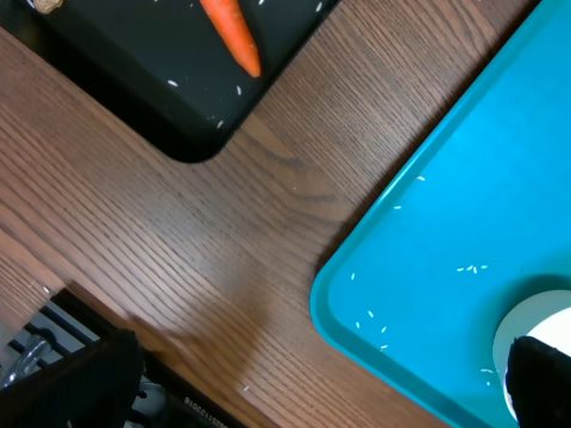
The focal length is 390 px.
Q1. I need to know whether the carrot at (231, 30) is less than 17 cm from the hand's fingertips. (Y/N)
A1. N

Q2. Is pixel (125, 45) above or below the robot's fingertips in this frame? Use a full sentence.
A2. Pixel (125, 45) appears above the robot's fingertips in the frame.

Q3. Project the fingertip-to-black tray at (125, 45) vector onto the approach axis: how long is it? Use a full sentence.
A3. The fingertips would draw even with the black tray at (125, 45) after a forward move of 21.2 cm.

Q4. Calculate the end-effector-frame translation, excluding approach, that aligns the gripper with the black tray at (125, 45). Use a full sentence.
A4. You point straight at the black tray at (125, 45) after moving 13.5 cm to the left and 6.1 cm up.

